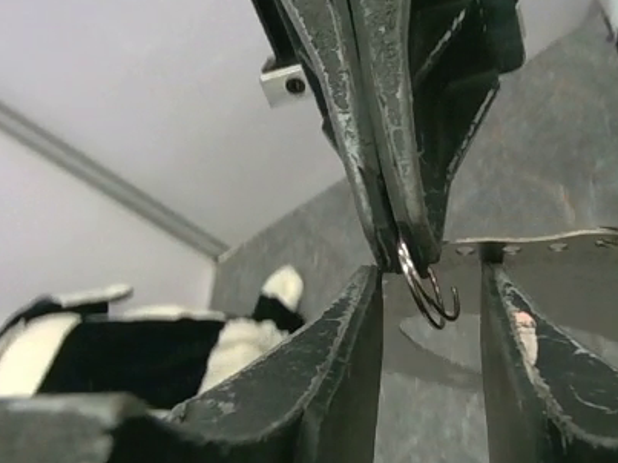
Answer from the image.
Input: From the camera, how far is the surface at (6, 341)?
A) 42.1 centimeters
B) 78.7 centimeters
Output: B
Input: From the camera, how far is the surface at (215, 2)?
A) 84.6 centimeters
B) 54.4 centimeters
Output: A
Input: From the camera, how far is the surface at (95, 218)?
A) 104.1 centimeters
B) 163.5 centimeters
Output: A
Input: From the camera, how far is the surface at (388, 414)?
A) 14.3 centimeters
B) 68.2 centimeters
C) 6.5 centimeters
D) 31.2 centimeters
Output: B
